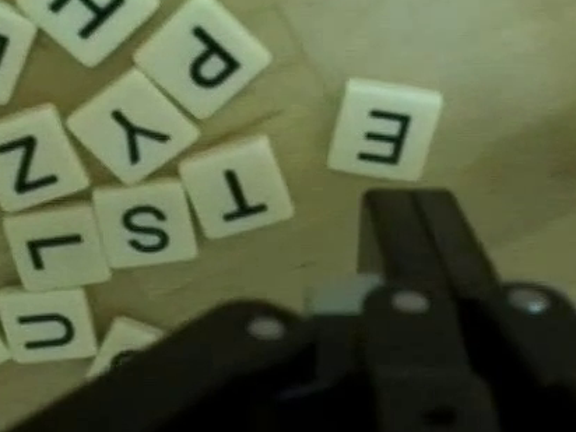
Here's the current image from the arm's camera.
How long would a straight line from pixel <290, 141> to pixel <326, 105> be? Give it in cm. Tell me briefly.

Roughly 1 centimetre.

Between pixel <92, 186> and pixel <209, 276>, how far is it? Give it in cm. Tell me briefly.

Around 3 centimetres.

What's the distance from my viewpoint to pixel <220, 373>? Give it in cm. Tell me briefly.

Roughly 11 centimetres.

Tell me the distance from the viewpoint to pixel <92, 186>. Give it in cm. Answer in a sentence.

Its depth is about 20 centimetres.

